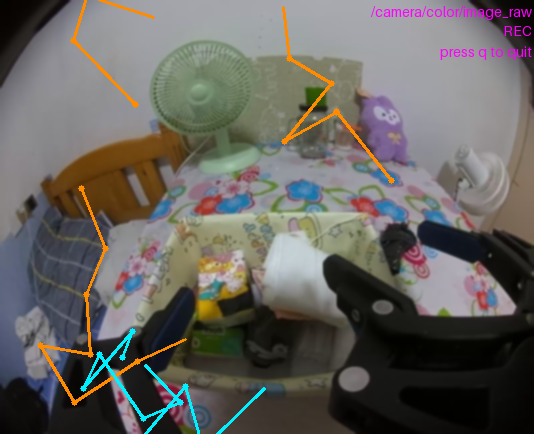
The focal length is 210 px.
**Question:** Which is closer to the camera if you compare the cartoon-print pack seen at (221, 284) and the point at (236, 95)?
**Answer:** The cartoon-print pack seen at (221, 284)

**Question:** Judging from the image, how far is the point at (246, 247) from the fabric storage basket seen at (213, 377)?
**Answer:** 14.1 centimetres

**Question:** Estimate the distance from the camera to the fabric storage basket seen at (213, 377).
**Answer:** 10.0 centimetres

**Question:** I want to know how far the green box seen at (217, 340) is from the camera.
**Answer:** 17.2 centimetres

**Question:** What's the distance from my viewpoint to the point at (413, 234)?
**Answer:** 26.4 centimetres

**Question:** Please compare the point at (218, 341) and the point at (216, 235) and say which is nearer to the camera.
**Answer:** The point at (218, 341)

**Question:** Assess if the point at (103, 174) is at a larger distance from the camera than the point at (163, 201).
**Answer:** Yes

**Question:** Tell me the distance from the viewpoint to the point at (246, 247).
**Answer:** 22.0 centimetres

